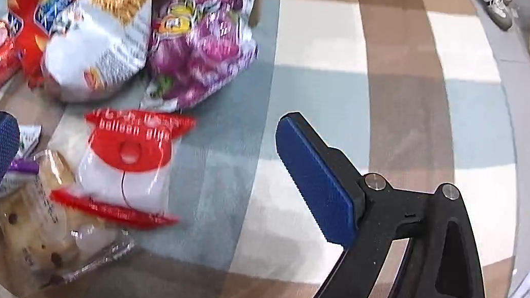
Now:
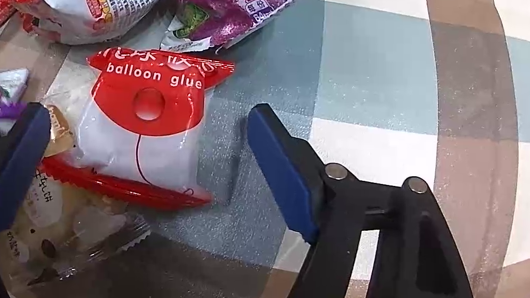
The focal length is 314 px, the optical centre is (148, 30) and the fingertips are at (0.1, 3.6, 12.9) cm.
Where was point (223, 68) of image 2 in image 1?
[186, 123]
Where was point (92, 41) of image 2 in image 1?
[86, 100]
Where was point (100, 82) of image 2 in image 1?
[94, 135]
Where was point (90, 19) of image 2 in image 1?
[87, 89]
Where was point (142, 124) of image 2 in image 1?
[125, 166]
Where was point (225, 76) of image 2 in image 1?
[188, 129]
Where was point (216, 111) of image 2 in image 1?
[182, 155]
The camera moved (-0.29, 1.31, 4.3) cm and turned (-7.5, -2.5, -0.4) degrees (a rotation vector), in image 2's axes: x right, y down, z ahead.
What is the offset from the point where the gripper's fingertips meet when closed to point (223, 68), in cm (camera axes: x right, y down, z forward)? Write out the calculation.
Same point in image 1: (186, 123)
Lens distortion: small
Without the rotation = (186, 123) rotated by (7.5, 2.5, 0.4) degrees = (198, 80)
Shift in x = 198 - 223 = -25 px
Pixels from centre = 198 - 148 = 50 px
Depth = (focal length * move right - pixels from centre * move ahead) / shift = (314 * (-0.29) - 50 * 4.3) / (-25) = (-91.06 - 215) / (-25) = -306.06 / (-25) = 12.2 cm
Right of the camera = (x - centre x) * depth / focal length = (223 - 148) * 12.2 / 314 = 2.9 cm
Down from the camera = (y - centre y) * depth / focal length = (68 - 30) * 12.2 / 314 = 1.5 cm
Offset = (right, down, depth) - fingertips = (2.9, 1.5, 12.2) - (0.1, 3.6, 12.9) = (2.8, -2.1, -0.7) cm
Between the fingers? no
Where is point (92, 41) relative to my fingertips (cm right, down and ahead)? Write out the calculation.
Same point in image 1: (86, 100)
Lens distortion: too large to triangulate
Depth by eye: about 14.9 cm
Right of the camera = (x - centre x) * depth / focal length = (92 - 148) * 14.9 / 314 = -2.7 cm
Down from the camera = (y - centre y) * depth / focal length = (41 - 30) * 14.9 / 314 = 0.5 cm
Offset = (right, down, depth) - fingertips = (-2.7, 0.5, 14.9) - (0.1, 3.6, 12.9) = (-2.8, -3.1, 2.0) cm
Between the fingers? no
